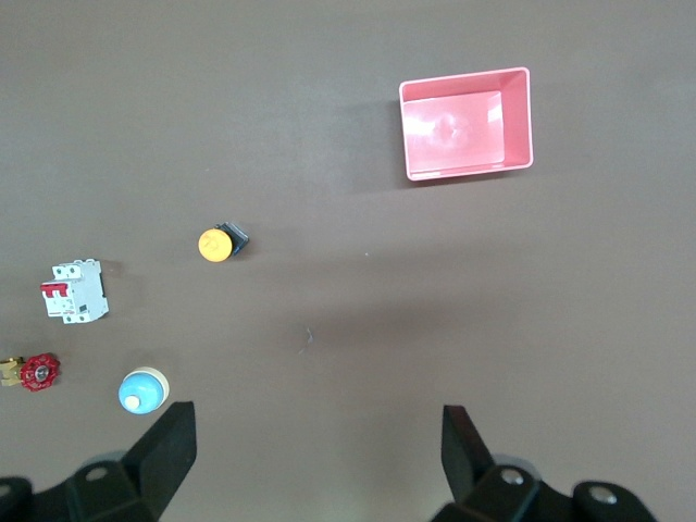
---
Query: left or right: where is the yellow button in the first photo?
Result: left
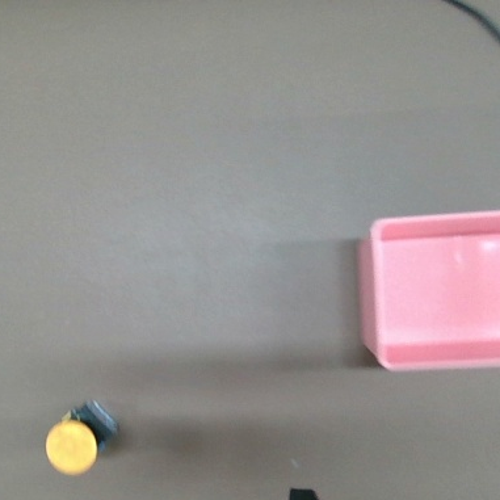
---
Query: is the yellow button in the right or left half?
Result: left
